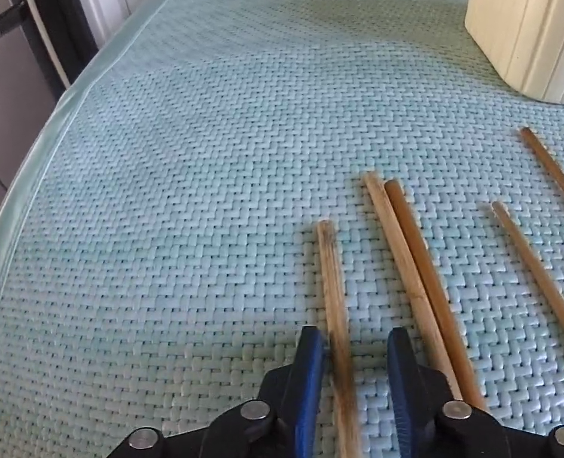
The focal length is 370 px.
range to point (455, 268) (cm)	13.1
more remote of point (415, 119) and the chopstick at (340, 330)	point (415, 119)
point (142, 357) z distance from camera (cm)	13.1
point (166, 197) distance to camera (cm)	17.5
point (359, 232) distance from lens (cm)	14.7
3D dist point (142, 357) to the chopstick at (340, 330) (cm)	7.7
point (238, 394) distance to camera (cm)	11.8
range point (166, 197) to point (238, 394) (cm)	10.0
